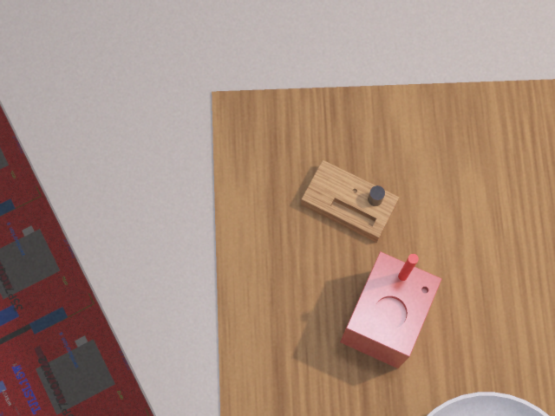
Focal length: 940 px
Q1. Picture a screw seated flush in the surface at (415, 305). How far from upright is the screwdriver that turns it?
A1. 0 degrees

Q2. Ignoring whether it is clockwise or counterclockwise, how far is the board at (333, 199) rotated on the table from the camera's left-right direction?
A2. 27 degrees

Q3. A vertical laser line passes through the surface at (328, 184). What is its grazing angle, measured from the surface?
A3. 90 degrees

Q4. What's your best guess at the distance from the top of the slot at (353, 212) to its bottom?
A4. 1cm

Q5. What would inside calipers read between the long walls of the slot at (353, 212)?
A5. 1cm

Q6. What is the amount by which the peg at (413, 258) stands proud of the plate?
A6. 6cm

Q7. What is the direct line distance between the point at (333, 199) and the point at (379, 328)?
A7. 15cm

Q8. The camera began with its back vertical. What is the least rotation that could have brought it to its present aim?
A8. 72 degrees

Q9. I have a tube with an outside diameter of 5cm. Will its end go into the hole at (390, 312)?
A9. no

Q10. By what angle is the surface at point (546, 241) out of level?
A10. 0 degrees

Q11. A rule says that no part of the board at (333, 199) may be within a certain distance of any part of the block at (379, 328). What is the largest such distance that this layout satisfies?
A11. 3cm

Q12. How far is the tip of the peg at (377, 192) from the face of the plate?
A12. 2cm

